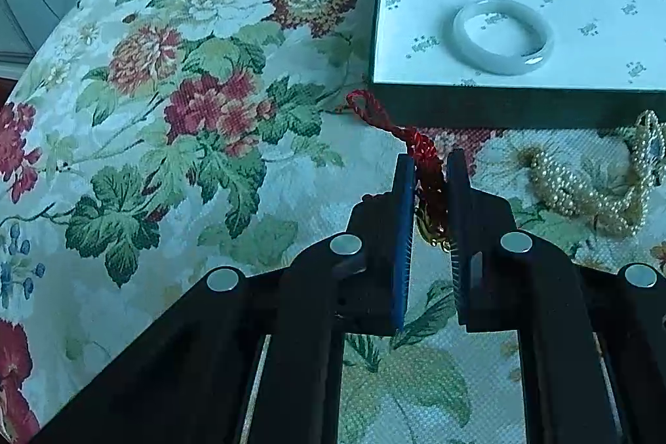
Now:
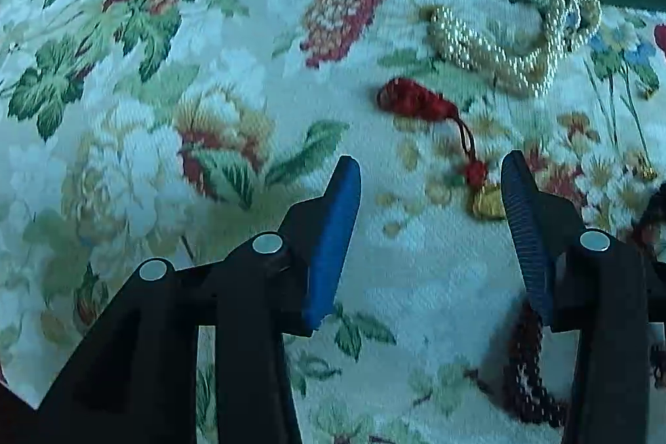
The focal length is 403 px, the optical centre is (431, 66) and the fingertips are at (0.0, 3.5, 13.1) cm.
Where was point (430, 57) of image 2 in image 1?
[535, 206]
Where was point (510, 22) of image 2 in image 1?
[602, 158]
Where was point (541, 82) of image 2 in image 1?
[638, 224]
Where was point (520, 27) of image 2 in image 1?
[612, 163]
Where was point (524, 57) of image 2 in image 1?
[622, 198]
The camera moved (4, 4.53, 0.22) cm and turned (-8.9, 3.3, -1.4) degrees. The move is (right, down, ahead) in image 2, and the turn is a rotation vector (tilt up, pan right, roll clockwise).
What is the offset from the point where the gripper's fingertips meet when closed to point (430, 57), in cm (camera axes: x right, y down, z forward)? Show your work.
Match in image 1: (535, 206)
Lens distortion: too large to triangulate
Depth by eye ~ 19.7 cm
Right of the camera = (x - centre x) * depth / focal length = (430 - 431) * 19.7 / 403 = 0.0 cm
Down from the camera = (y - centre y) * depth / focal length = (57 - 66) * 19.7 / 403 = -0.4 cm
From the fingertips = (right, down, depth) - fingertips = (0.0, -0.4, 19.7) - (0.0, 3.5, 13.1) = (0.0, -3.9, 6.6) cm
Would the fingertips close on that exact spot? no
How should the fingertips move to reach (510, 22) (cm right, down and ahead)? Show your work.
Match in image 1: (602, 158)
Lens distortion: too large to triangulate
Depth by eye ~ 21.7 cm
Right of the camera = (x - centre x) * depth / focal length = (510 - 431) * 21.7 / 403 = 4.3 cm
Down from the camera = (y - centre y) * depth / focal length = (22 - 66) * 21.7 / 403 = -2.4 cm
From the fingertips = (right, down, depth) - fingertips = (4.3, -2.4, 21.7) - (0.0, 3.5, 13.1) = (4.3, -5.9, 8.6) cm
Would the fingertips close on that exact spot? no
